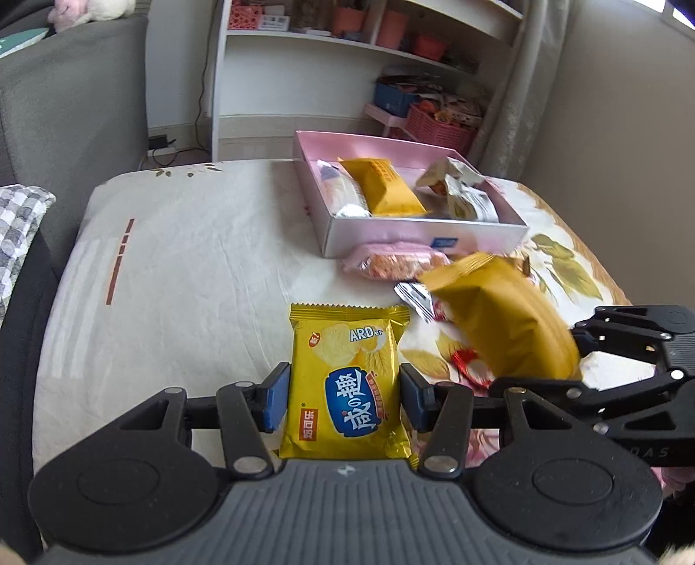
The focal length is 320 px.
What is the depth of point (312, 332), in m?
0.157
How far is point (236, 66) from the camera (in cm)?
88.5
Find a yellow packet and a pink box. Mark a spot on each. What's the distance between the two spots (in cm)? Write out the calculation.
Yellow packet: at (343, 405), depth ≈ 13.2 cm
Pink box: at (339, 236), depth ≈ 27.7 cm
Difference across the image ≈ 9.8 cm
Depth difference = 27.7 − 13.2 = 14.5 cm
Distance = √(difference across the image² + depth difference²) = √(9.8² + 14.5²) = 17.5 cm
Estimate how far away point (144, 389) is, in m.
0.179
